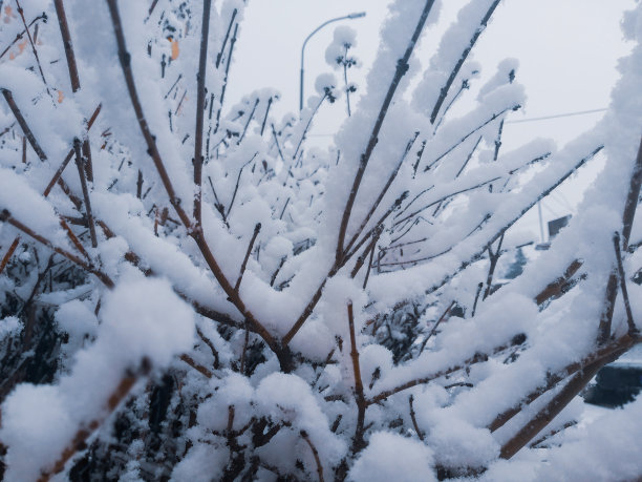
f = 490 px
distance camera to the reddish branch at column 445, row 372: 0.449 meters.
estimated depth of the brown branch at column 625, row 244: 0.464 meters.
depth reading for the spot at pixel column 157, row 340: 0.238 meters.
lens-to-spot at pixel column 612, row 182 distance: 0.474 meters.
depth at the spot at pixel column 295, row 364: 0.551 meters.
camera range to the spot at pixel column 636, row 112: 0.471 meters.
